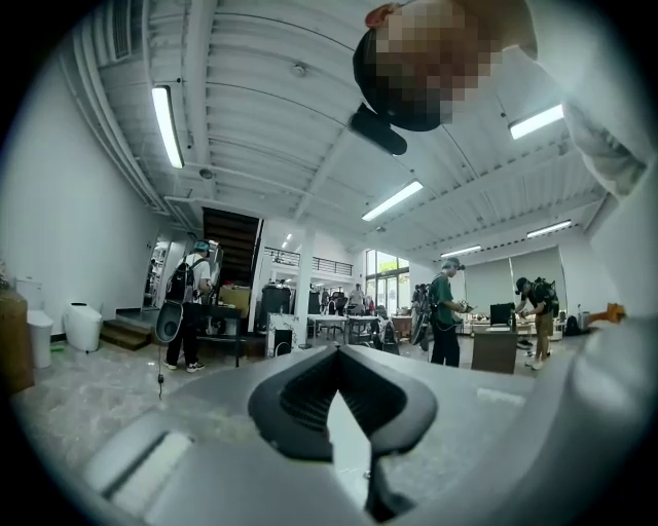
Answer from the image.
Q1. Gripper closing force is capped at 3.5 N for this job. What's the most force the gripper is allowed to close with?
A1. 3.5 N

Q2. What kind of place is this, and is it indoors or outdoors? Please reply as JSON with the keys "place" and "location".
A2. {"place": "large open workspace", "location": "indoors"}

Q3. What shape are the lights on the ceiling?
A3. They are long, narrow rectangular strips.

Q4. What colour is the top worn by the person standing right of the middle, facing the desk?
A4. That person's top is dark green.

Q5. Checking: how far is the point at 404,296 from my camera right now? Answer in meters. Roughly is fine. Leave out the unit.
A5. 4.6

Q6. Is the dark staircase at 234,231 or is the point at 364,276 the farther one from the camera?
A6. point at 364,276

